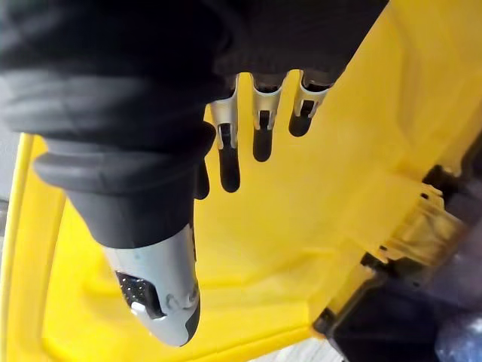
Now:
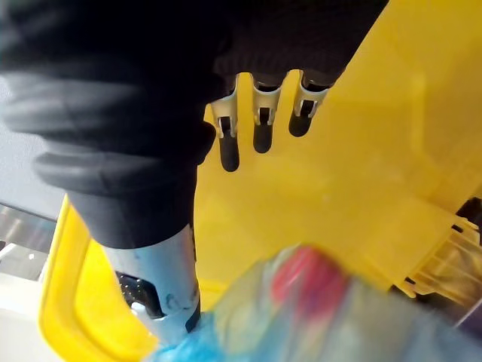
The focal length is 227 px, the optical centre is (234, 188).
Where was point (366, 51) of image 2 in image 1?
hidden
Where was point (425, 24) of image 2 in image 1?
out of view
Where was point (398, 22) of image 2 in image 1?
out of view
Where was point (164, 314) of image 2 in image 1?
on the gripper
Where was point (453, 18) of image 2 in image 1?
out of view
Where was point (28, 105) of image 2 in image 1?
on the gripper
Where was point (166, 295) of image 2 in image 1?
on the gripper
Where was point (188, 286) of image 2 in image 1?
on the gripper
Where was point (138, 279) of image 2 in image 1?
on the gripper
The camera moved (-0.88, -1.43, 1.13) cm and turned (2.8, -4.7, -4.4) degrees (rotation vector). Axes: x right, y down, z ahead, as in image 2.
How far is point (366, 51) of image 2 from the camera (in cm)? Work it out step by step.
Same point in image 1: hidden, so can't triangulate
Depth ≈ 17.2 cm
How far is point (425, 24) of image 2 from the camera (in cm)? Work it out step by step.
Same point in image 1: out of view, so can't triangulate
Depth ≈ 17.6 cm
